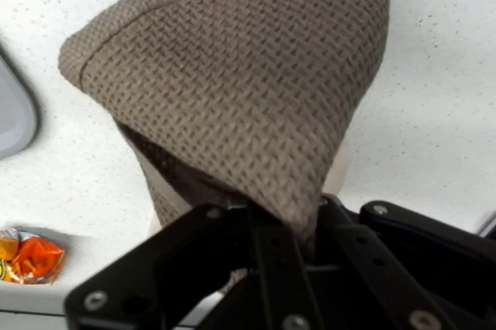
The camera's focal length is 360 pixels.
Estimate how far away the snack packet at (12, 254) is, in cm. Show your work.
True size ≈ 6.8 cm
Edge pixels: (5, 280), (19, 230)
Size in pixels = √((19 - 5)² + (280 - 230)²) = 52 px
Depth = focal length · true size / size in pixels = 360 · 6.8 / 52 = 47.1 cm
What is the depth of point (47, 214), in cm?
45.7
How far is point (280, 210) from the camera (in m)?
0.119
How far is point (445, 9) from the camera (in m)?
0.322
